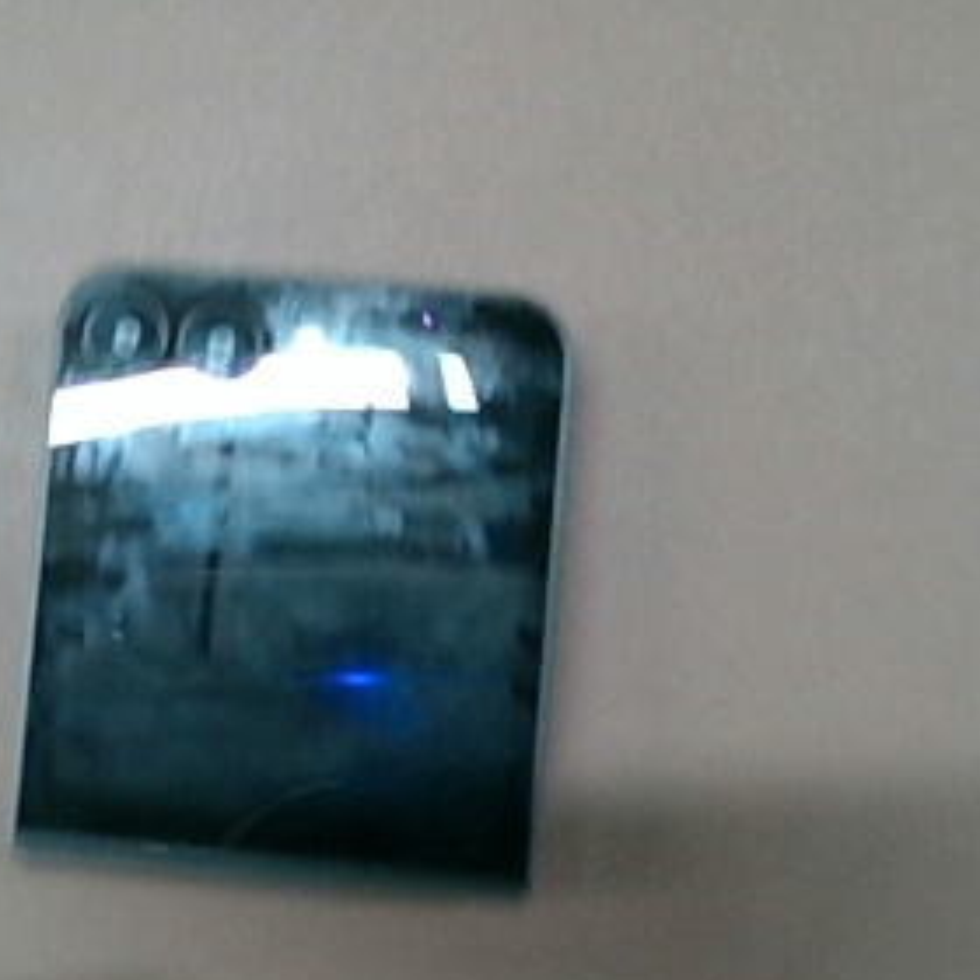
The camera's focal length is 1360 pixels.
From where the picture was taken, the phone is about 19.3 centimeters away.
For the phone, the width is 7.3 centimeters.
